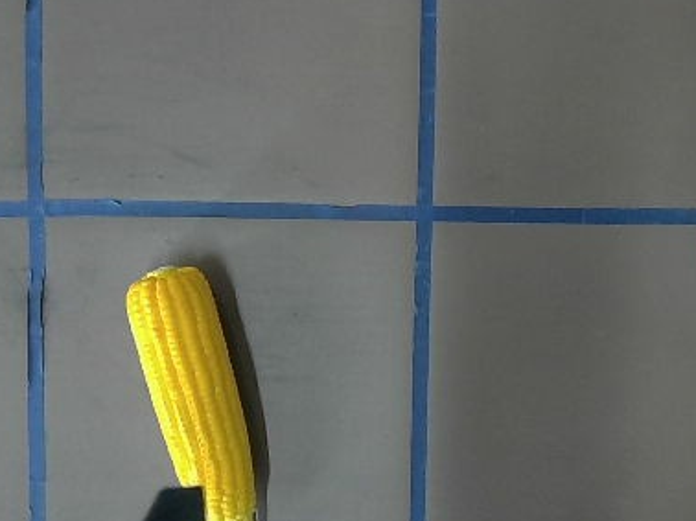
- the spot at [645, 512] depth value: 54.0cm
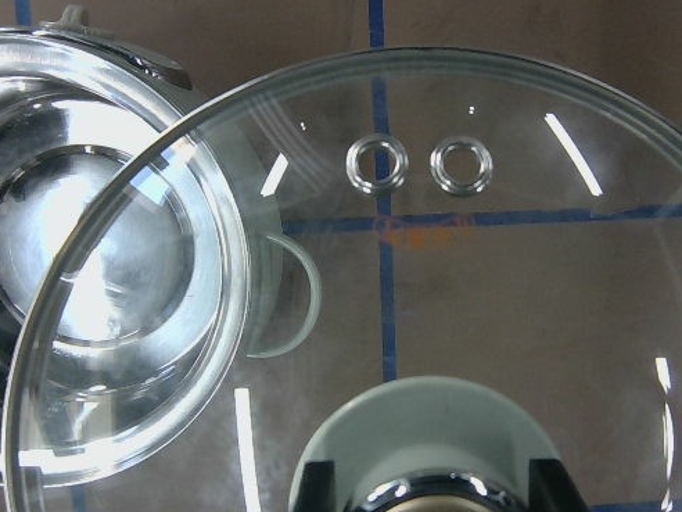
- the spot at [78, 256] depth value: 19.7cm
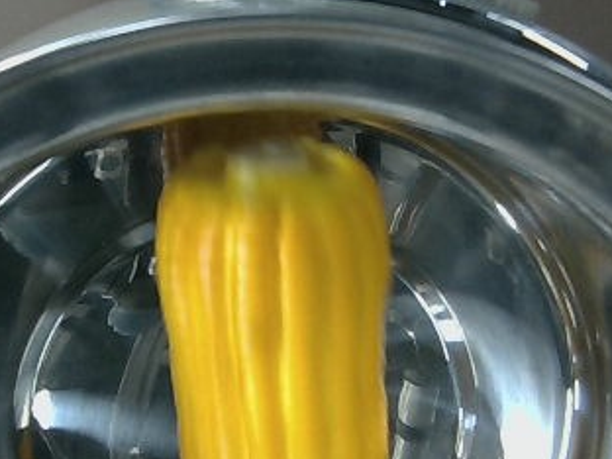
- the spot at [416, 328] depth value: 26.4cm
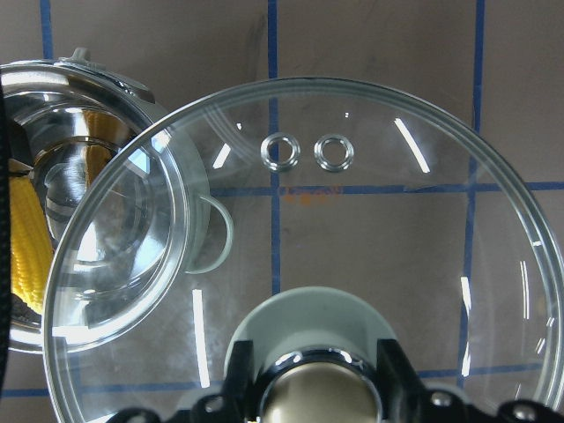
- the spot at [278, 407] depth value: 12.8cm
